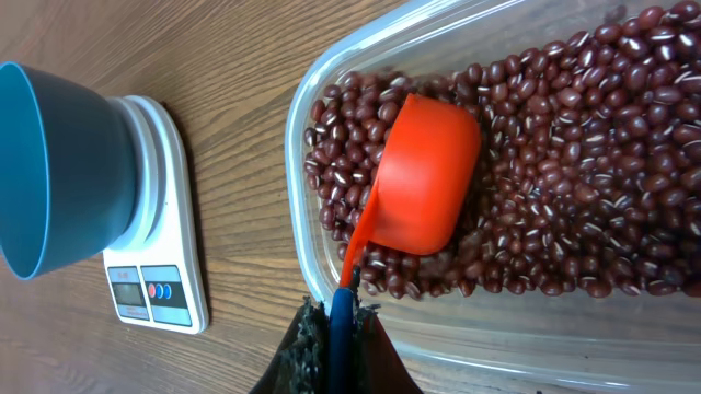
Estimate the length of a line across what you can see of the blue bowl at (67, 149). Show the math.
Physical span: about 13.7 cm
Edges: (67, 81), (67, 264)
Apparent span = 264 - 81 = 183 px
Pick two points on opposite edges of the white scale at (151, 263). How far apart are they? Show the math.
Physical span: about 21.4 cm
Edges: (128, 96), (162, 329)
Apparent span = sqrt((162 - 128)^2 + (329 - 96)^2) = 235 px
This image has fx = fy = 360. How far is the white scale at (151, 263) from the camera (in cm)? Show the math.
Depth = focal length * physical span / apparent span = 360 * 21.4 / 235 = 32.8 cm
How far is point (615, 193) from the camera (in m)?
0.123
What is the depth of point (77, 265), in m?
0.482
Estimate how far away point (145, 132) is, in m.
0.290
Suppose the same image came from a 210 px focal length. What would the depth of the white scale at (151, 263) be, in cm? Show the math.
Depth = focal length * physical span / apparent span = 210 * 21.4 / 235 = 19.1 cm
